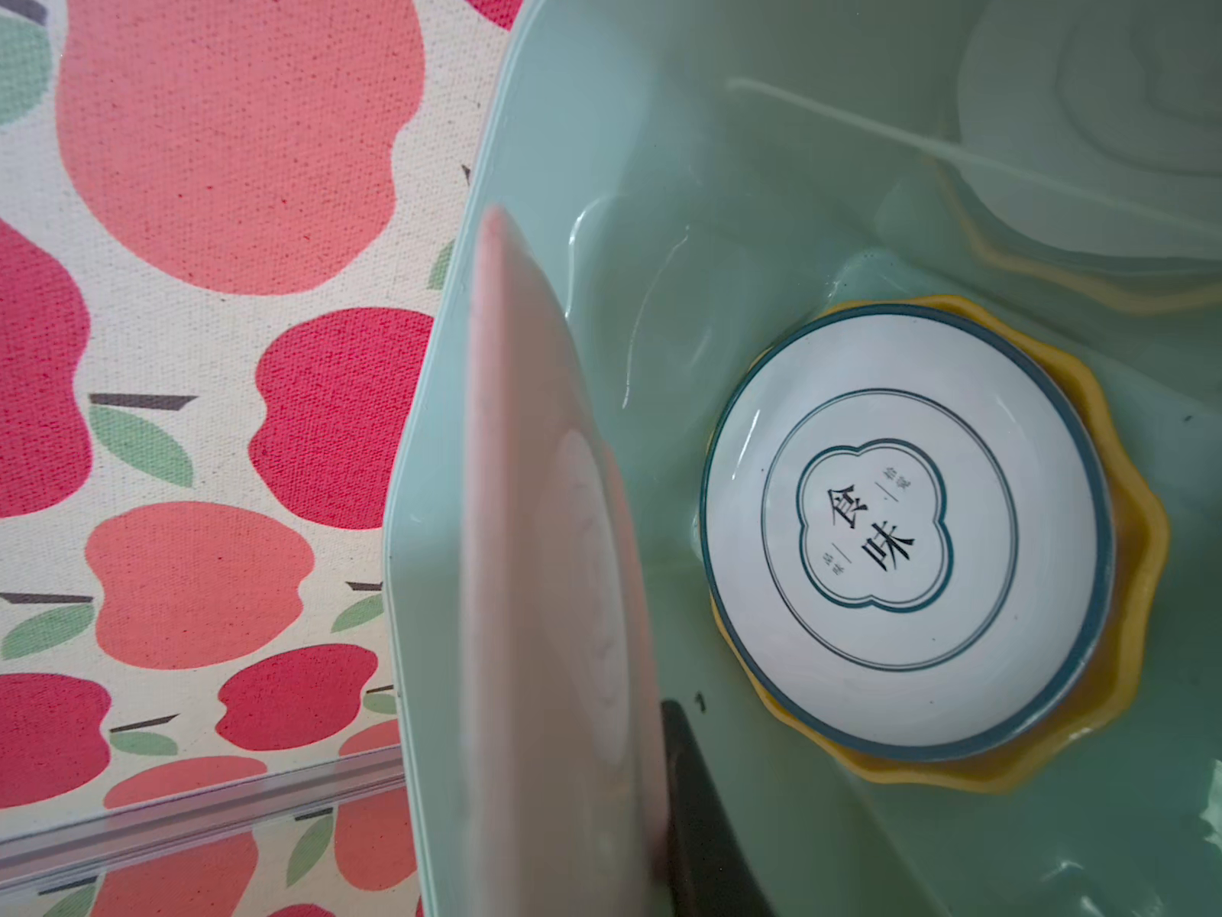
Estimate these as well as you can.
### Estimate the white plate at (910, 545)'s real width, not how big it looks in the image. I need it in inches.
6.9 in.

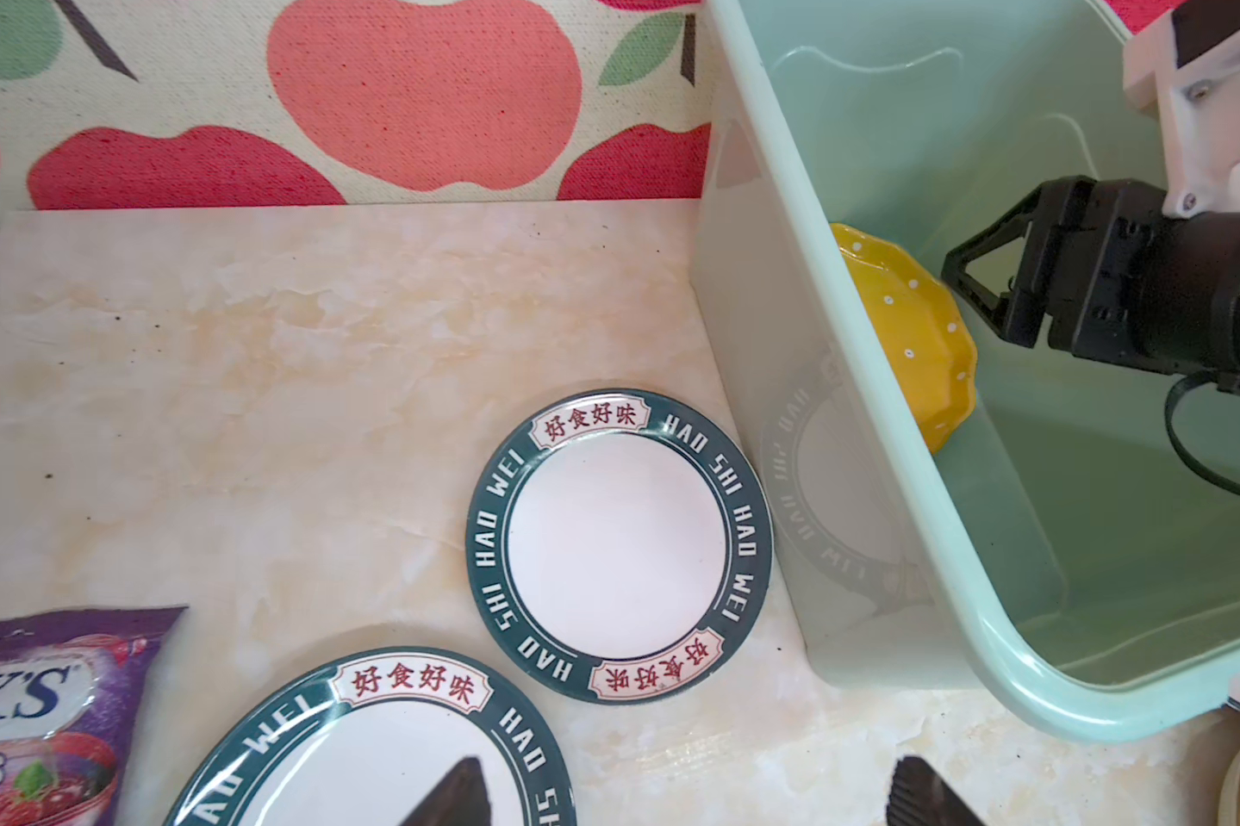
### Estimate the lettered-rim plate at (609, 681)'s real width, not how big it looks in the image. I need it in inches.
7.1 in.

